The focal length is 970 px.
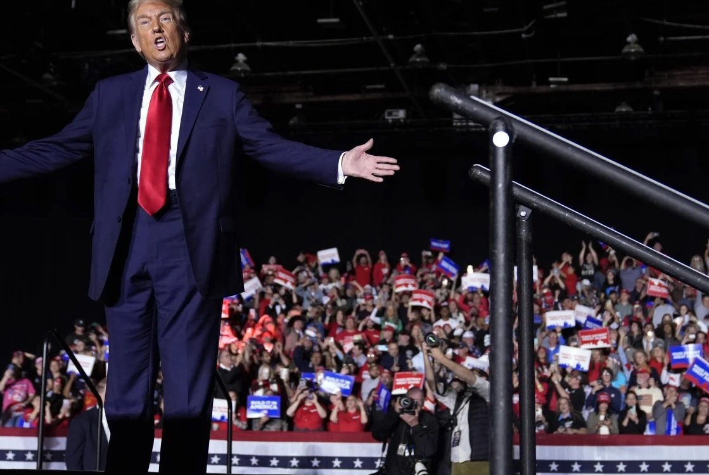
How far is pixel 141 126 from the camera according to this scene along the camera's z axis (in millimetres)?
2569

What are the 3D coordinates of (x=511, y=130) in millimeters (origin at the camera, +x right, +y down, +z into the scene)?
(225, -153, 1388)

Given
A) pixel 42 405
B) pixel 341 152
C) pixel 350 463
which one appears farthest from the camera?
pixel 350 463

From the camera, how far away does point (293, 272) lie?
1477cm

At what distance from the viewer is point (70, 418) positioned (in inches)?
375

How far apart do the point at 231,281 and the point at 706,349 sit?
863cm

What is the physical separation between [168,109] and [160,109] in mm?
22

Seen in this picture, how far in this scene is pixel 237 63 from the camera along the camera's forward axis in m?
12.7

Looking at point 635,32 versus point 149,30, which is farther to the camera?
point 635,32

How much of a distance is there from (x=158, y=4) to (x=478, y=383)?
551cm

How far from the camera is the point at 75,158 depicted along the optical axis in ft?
8.70

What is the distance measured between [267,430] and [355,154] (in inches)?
290

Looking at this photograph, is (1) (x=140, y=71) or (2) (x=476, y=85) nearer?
(1) (x=140, y=71)

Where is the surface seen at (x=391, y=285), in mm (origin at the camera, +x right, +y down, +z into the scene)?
(517, 671, 13400)

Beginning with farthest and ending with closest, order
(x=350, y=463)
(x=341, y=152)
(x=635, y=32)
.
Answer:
1. (x=635, y=32)
2. (x=350, y=463)
3. (x=341, y=152)

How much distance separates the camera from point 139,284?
2486 mm

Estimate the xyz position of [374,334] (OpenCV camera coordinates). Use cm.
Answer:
(24, 117, 1160)

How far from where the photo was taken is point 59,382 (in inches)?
404

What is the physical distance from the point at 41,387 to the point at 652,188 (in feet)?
18.5

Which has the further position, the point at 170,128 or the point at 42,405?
the point at 42,405

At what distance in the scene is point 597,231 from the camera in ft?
5.94

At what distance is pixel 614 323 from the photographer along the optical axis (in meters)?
11.3

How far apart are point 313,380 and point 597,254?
6018mm
